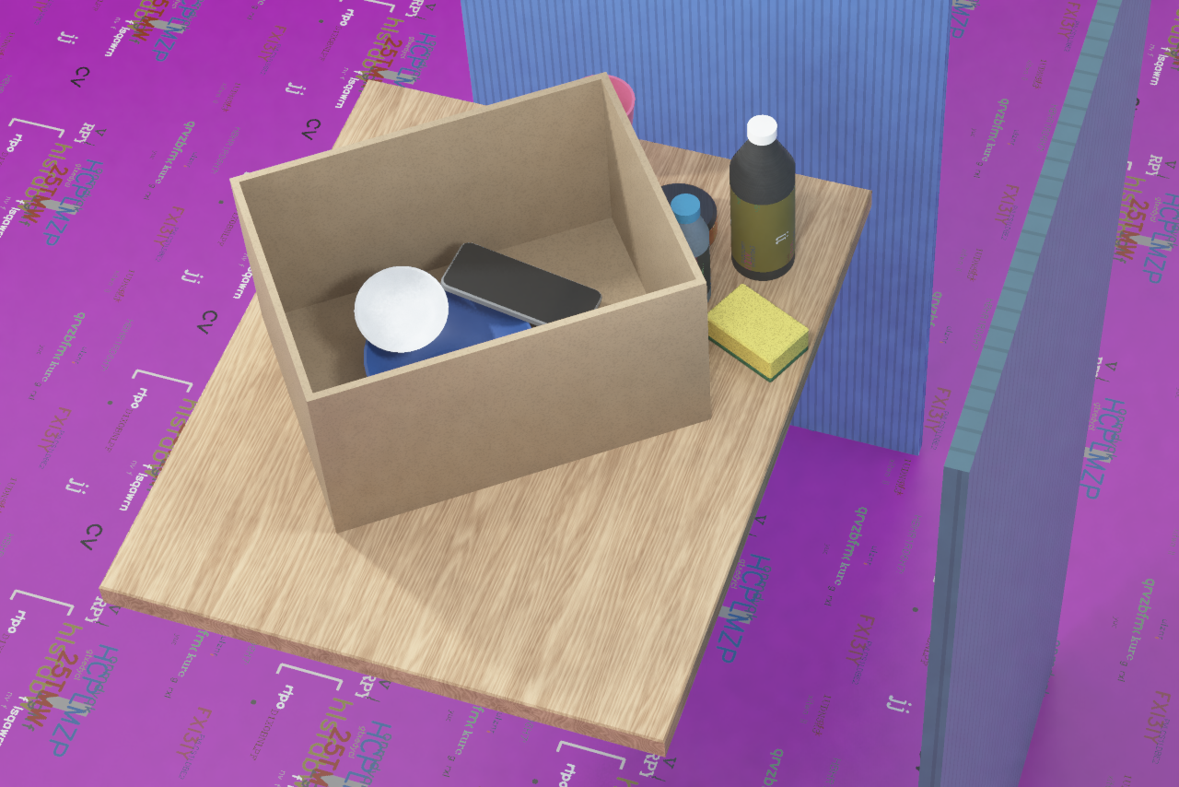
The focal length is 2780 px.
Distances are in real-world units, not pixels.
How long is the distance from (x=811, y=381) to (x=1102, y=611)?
0.501 meters

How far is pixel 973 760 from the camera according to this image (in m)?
2.782

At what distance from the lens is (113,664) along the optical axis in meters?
3.742

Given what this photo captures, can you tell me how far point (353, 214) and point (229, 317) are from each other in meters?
1.247

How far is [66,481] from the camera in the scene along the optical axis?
393.1 centimetres

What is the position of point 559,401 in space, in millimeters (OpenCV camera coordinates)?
(-30, 8, 2747)

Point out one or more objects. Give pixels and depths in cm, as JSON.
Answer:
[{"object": "phone", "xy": [516, 287], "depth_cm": 289.9}, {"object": "sponge", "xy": [757, 333], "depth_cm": 287.4}]

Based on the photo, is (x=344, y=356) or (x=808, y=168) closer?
(x=344, y=356)

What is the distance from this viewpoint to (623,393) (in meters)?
2.772

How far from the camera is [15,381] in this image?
404.4 cm

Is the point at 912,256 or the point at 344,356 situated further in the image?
the point at 912,256

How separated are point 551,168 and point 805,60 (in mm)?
524

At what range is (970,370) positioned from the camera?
155.96 inches

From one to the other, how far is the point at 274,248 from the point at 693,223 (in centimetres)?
43.5

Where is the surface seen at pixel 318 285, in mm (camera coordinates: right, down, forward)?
(-287, -115, 2950)

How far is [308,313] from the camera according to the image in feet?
9.724

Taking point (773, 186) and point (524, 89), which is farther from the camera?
point (524, 89)

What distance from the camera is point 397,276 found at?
289.7 cm
